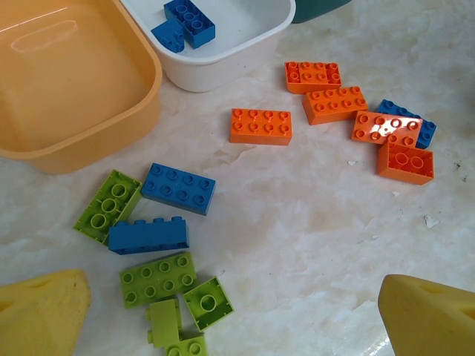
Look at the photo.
**Question:** How much jaw opening does the blue lego at (x=168, y=185) require?
A: 114 millimeters B: 34 millimeters C: 18 millimeters D: 62 millimeters
**Answer:** B

**Question:** Any idea how wide the green brick at (x=117, y=196) is?
A: 56 millimeters B: 36 millimeters C: 15 millimeters D: 24 millimeters
**Answer:** B

**Question:** What would a ruler say the green brick at (x=117, y=196) is, lengthwise?
A: 211 millimeters B: 384 millimeters C: 64 millimeters D: 116 millimeters
**Answer:** C

**Question:** Longest visible extent of the blue lego at (x=168, y=185)?
A: 293 millimeters B: 634 millimeters C: 136 millimeters D: 63 millimeters
**Answer:** D

**Question:** What's the depth to the blue brick at (x=160, y=235)?
A: 519 millimeters B: 54 millimeters C: 243 millimeters D: 114 millimeters
**Answer:** C

